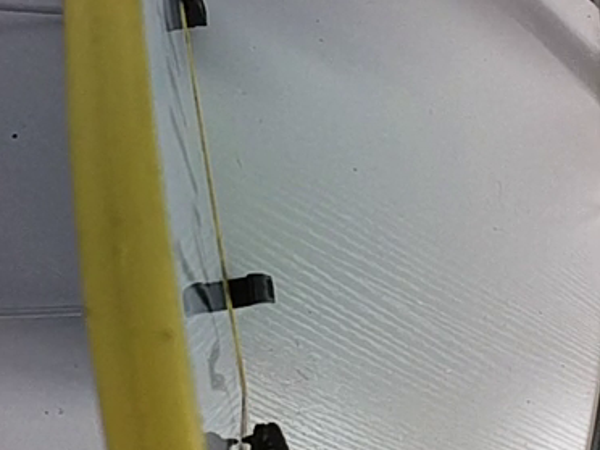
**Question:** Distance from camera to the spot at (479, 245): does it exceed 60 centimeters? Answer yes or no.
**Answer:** no

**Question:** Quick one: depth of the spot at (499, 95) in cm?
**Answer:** approximately 40.8 centimeters

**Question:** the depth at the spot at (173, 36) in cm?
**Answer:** approximately 27.4 centimeters

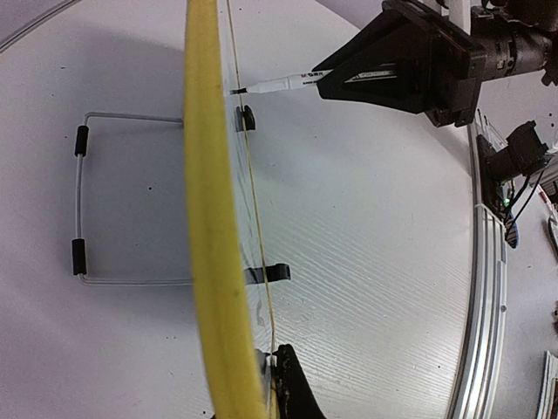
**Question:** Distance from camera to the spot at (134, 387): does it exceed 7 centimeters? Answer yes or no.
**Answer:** yes

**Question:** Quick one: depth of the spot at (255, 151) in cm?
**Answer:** approximately 30.0 centimeters

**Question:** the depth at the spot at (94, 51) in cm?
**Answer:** approximately 27.0 centimeters

